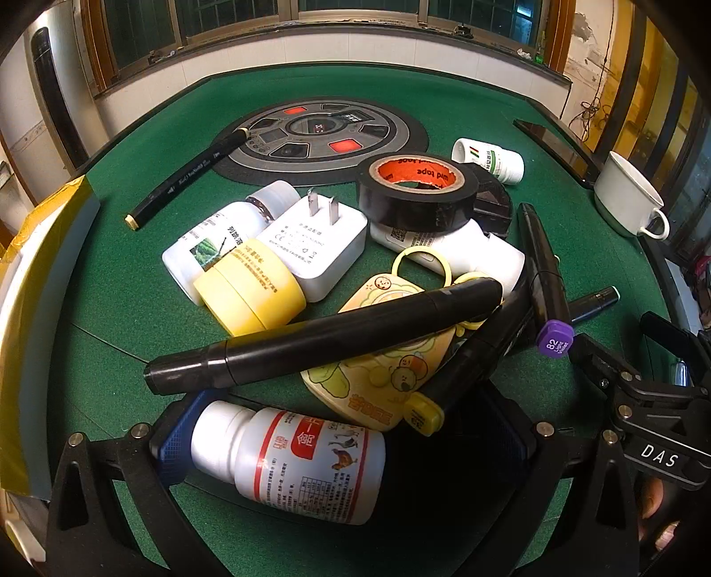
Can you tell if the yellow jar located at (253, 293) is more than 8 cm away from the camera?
yes
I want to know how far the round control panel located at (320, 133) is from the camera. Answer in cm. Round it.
Measured from the camera, the round control panel located at (320, 133) is 24 cm away.
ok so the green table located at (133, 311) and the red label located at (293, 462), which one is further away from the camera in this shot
Seen from the camera, of the green table located at (133, 311) and the red label located at (293, 462) the further one is the green table.
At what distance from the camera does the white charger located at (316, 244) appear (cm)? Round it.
The range from the camera to the white charger located at (316, 244) is 12 cm.
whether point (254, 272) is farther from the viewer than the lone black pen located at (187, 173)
no
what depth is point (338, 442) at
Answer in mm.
The distance between the lens and point (338, 442) is 78 mm.
